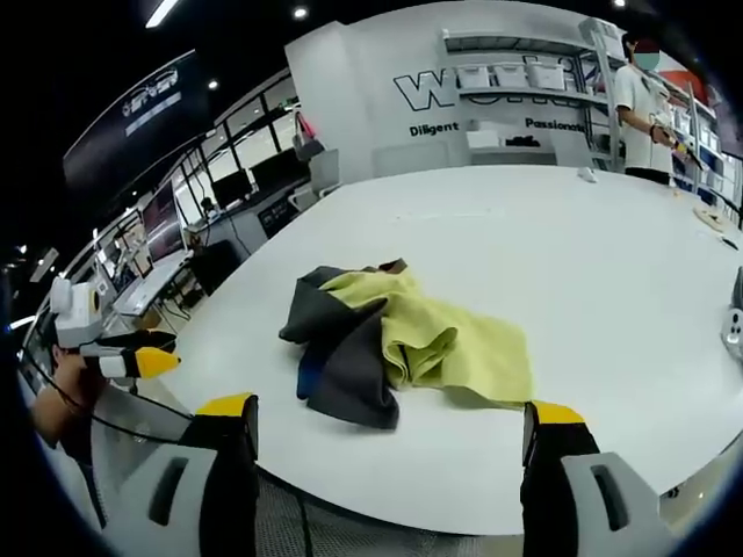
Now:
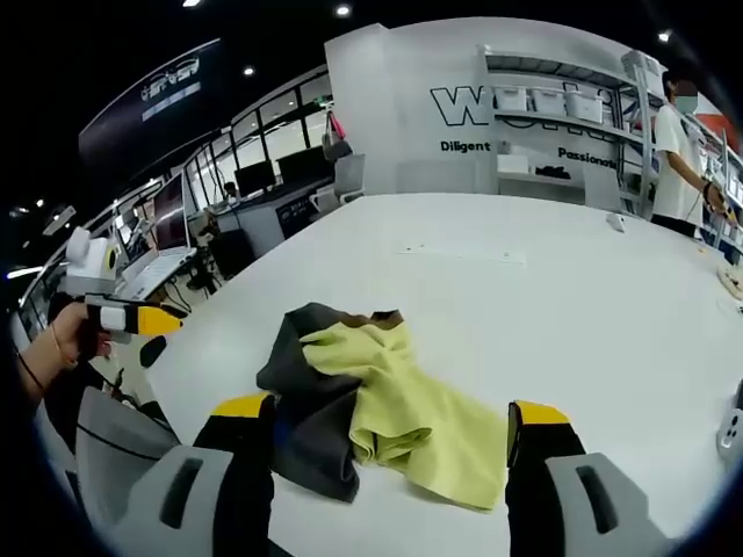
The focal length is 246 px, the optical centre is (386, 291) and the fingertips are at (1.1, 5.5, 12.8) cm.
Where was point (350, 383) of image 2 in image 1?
[375, 304]
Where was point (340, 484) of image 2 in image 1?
[381, 410]
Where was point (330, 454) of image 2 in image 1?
[366, 378]
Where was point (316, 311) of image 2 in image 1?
[326, 271]
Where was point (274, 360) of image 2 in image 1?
[295, 314]
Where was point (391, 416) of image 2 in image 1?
[418, 331]
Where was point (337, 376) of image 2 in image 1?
[360, 306]
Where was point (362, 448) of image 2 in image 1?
[396, 367]
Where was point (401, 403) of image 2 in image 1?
[424, 316]
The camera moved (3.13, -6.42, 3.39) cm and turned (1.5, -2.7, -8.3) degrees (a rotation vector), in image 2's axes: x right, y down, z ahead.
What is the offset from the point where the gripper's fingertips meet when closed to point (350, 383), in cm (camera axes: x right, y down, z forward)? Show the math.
Match in image 1: (375, 304)
Lens distortion: too large to triangulate
Estimated depth ≈ 20.8 cm
Right of the camera ≈ -3.2 cm
Down from the camera ≈ 8.3 cm
From the fingertips = (right, down, depth) - fingertips = (-3.2, 8.3, 20.8) - (1.1, 5.5, 12.8) = (-4.3, 2.8, 8.0) cm
Between the fingers? no
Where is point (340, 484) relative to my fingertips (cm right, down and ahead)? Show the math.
Match in image 1: (381, 410)
Lens distortion: too large to triangulate
Estimated depth ≈ 17.6 cm
Right of the camera ≈ -4.3 cm
Down from the camera ≈ 18.2 cm
From the fingertips = (right, down, depth) - fingertips = (-4.3, 18.2, 17.6) - (1.1, 5.5, 12.8) = (-5.4, 12.7, 4.8) cm
Between the fingers? no
